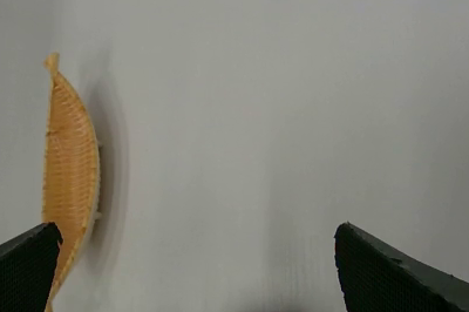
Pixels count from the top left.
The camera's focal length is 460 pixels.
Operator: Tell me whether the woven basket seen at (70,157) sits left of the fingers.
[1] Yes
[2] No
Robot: [1]
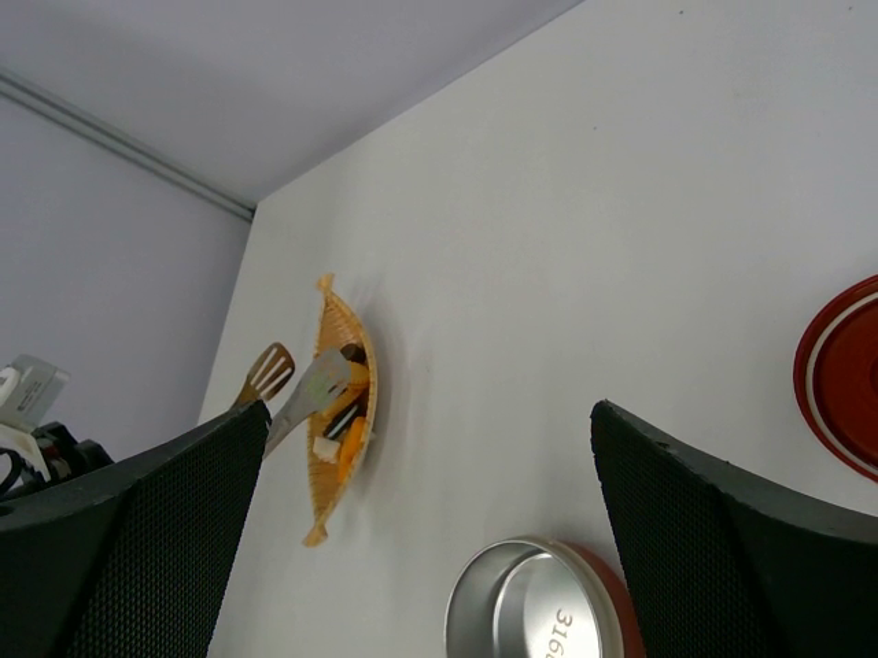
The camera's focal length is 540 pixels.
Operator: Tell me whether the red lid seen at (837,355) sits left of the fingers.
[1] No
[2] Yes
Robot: [1]
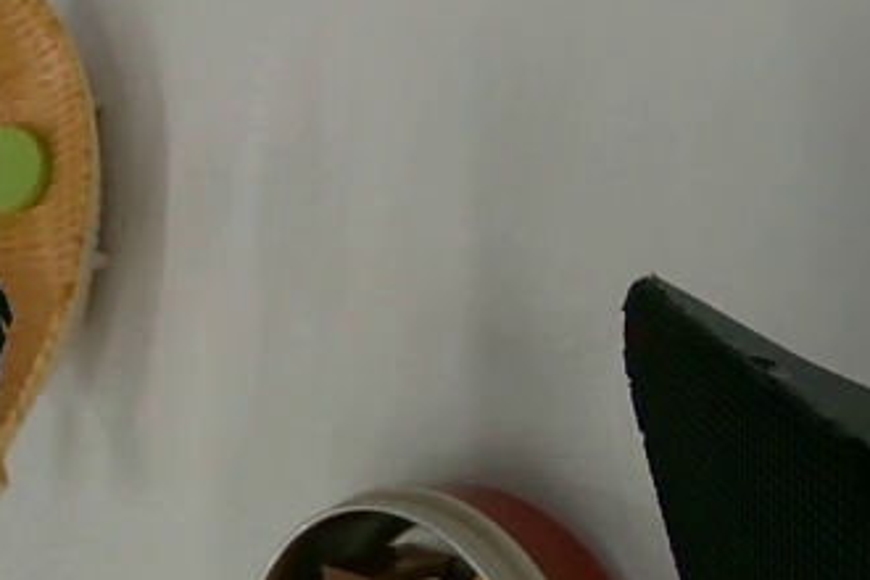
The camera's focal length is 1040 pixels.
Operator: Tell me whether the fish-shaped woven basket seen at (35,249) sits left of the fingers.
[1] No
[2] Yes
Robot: [2]
